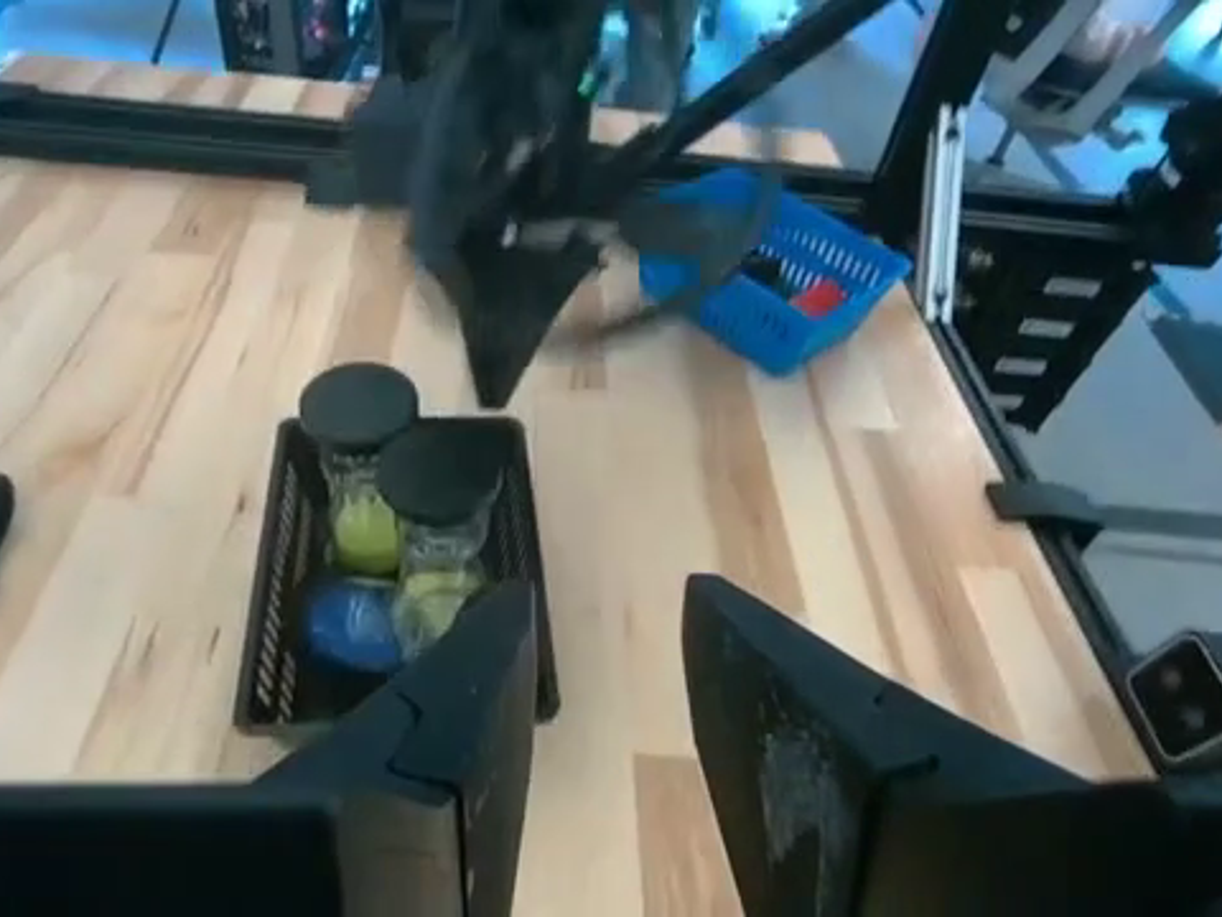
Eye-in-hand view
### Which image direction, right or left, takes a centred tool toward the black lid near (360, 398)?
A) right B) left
B

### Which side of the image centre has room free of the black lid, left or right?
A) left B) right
B

